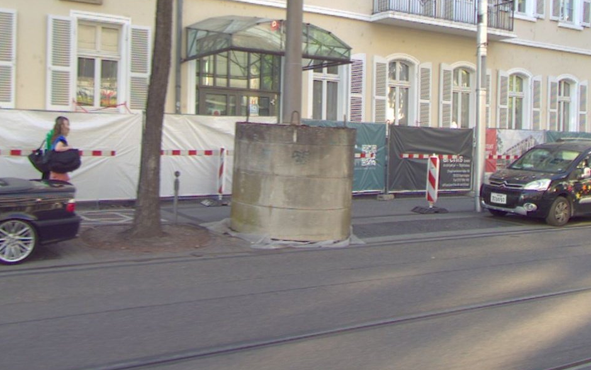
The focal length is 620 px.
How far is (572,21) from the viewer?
75.0 ft

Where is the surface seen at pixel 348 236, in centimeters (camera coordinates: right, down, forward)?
(87, 83, 1060)

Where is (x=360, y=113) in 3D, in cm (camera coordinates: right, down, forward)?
(180, -196, 1757)

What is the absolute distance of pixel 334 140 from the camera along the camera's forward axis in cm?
1041

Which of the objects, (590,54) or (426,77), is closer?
(426,77)

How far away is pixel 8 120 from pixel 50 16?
2521mm

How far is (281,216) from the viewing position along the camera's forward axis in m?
10.2

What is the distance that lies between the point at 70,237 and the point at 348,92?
10.0m

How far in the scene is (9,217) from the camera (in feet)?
24.8

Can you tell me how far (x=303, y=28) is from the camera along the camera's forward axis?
13559 mm

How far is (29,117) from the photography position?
11.6 metres

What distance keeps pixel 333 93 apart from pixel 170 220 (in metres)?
7.80

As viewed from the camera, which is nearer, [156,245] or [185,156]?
[156,245]

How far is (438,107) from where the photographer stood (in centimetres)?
1928

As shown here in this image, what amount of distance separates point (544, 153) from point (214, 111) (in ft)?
26.7

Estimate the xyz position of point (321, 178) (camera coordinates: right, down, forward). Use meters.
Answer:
(0.42, -0.11, 10.33)

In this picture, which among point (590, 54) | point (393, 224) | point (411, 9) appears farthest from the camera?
point (590, 54)

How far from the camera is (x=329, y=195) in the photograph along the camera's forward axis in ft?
34.4

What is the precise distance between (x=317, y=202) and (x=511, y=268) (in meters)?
3.41

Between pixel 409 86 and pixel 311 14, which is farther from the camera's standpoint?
pixel 409 86

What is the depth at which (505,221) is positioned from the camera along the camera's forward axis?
43.8ft

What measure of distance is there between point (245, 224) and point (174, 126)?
4.05m

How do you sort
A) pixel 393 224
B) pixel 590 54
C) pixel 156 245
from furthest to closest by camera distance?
pixel 590 54 > pixel 393 224 > pixel 156 245
